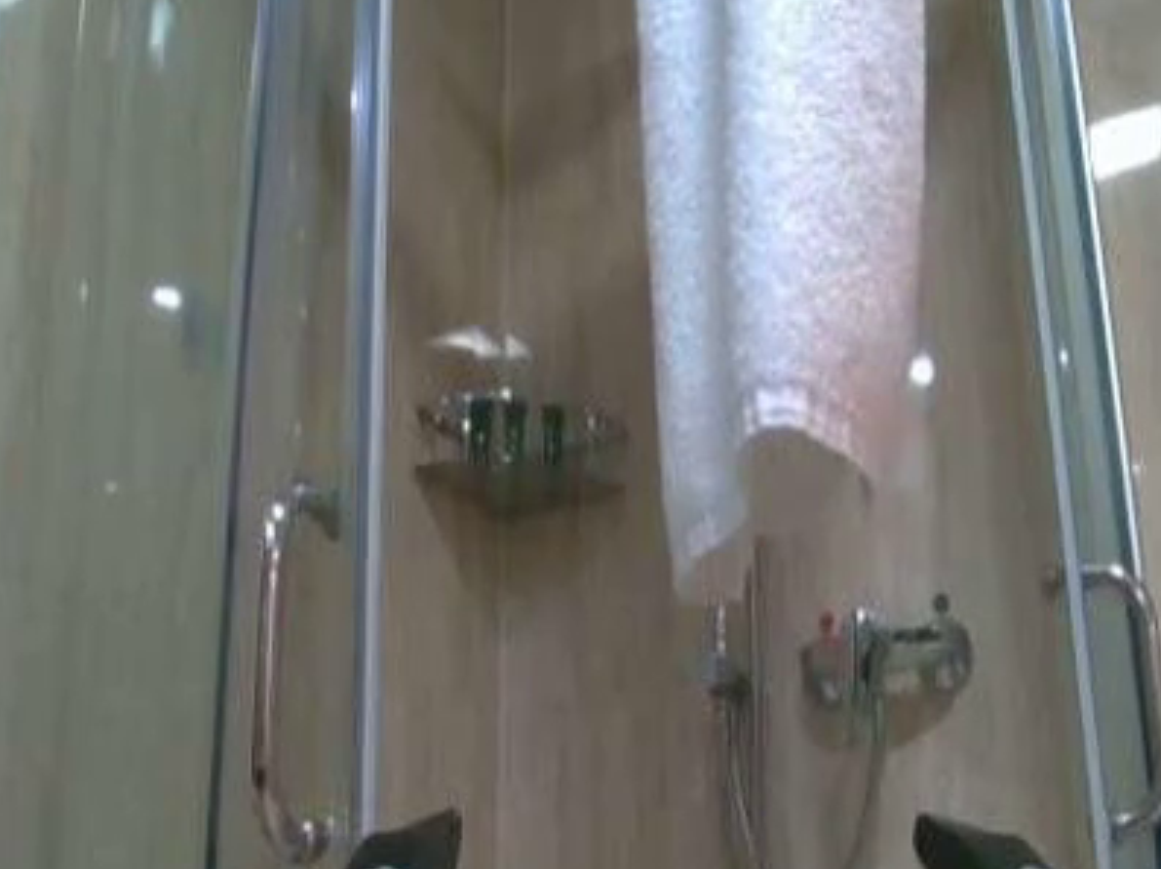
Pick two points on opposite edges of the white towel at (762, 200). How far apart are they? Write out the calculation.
Real span ≈ 14.5 cm
Endpoints: (646, 205), (921, 194)
Span in the image = √((921 - 646)² + (205 - 194)²) = 275 px
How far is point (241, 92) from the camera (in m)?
0.59
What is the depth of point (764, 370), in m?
0.37
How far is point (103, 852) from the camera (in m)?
0.52
